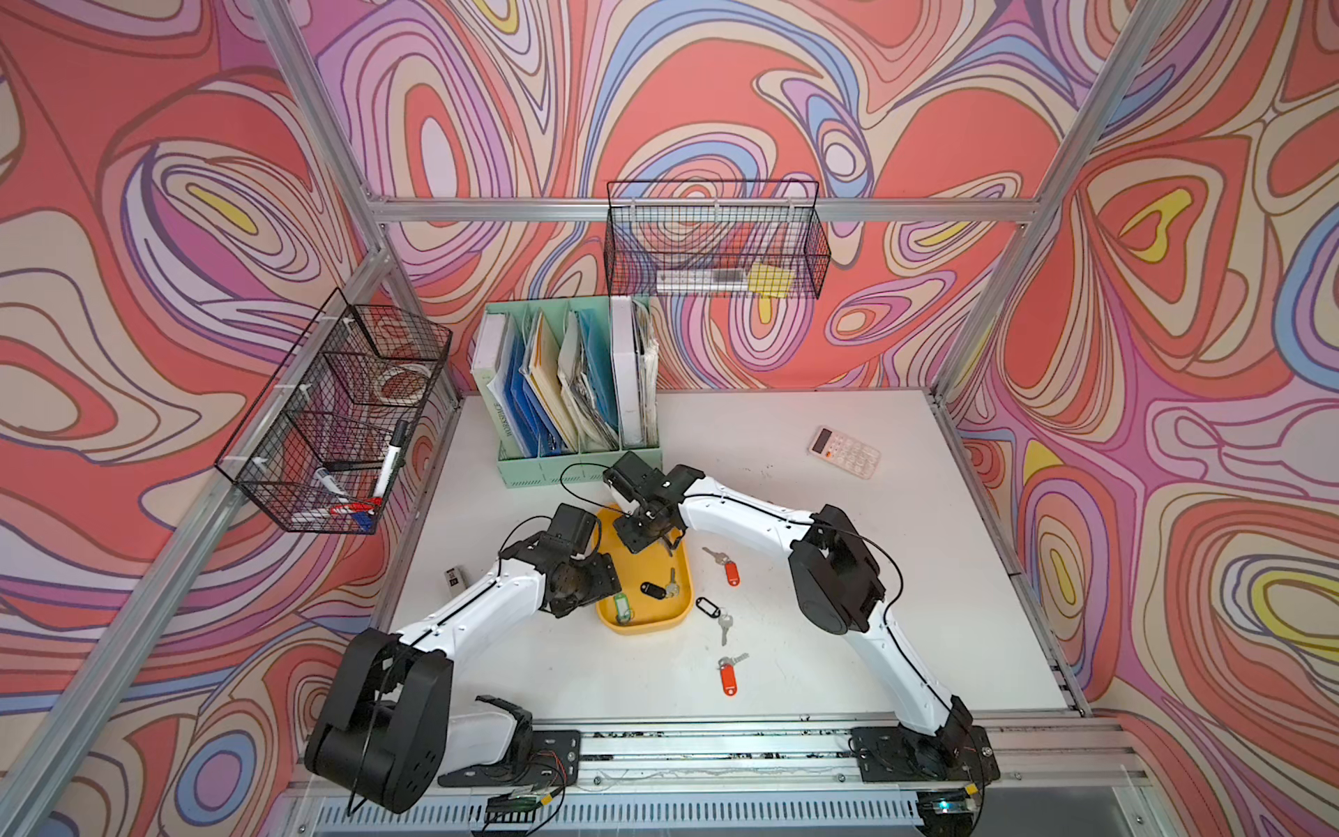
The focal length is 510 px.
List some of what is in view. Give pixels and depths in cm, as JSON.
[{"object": "white binder in rack", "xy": [625, 371], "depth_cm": 95.4}, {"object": "yellow sticky note pad", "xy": [764, 279], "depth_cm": 93.1}, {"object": "pink calculator", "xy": [845, 453], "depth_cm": 109.8}, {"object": "green file organizer rack", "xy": [568, 387], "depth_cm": 93.7}]
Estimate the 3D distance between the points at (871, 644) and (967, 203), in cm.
80.1
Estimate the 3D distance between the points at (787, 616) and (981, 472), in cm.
57.4
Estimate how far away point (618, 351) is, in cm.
92.0
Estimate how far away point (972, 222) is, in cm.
95.8
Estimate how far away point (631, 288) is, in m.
1.06
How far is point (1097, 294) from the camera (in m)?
0.80
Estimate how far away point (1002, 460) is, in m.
1.04
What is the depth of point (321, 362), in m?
0.76
